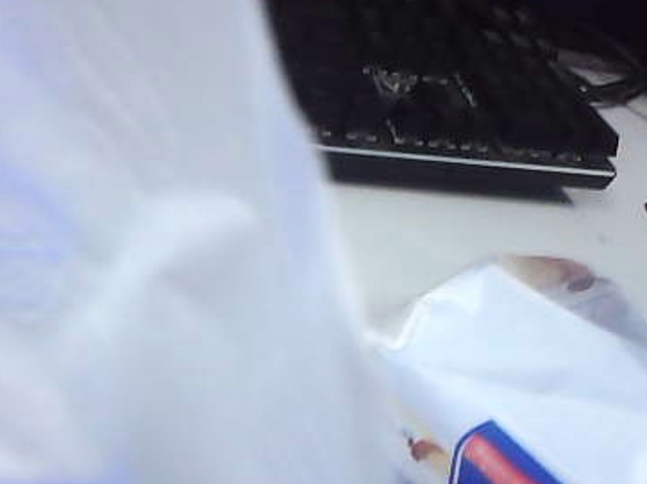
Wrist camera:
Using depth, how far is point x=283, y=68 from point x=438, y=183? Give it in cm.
Approx. 9.8 cm
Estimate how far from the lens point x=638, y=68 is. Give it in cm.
Approx. 64.8 cm
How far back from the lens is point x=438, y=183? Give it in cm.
Approx. 41.5 cm
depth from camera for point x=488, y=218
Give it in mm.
Approx. 420 mm
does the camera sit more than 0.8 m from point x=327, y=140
Nope
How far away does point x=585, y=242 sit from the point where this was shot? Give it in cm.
Approx. 43.6 cm
